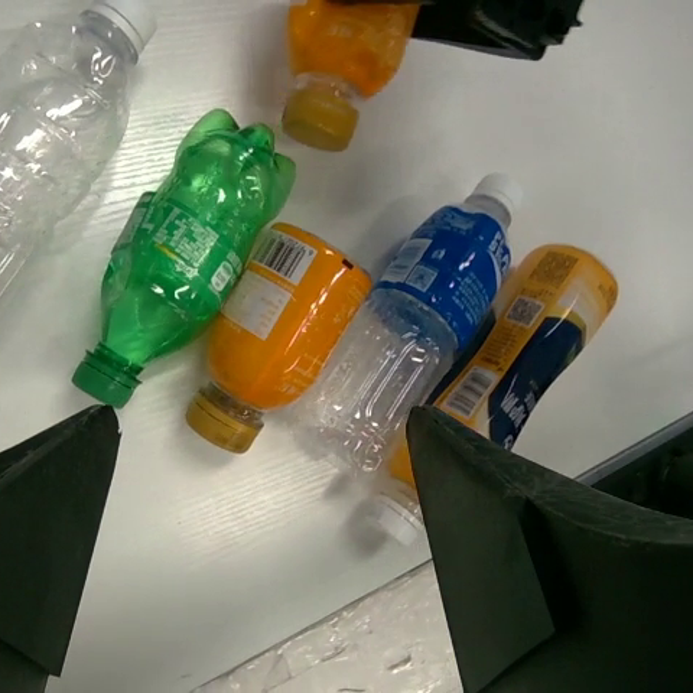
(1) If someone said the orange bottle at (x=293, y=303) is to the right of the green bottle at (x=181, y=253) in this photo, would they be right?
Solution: yes
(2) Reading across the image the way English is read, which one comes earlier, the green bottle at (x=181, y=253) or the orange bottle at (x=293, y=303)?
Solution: the green bottle
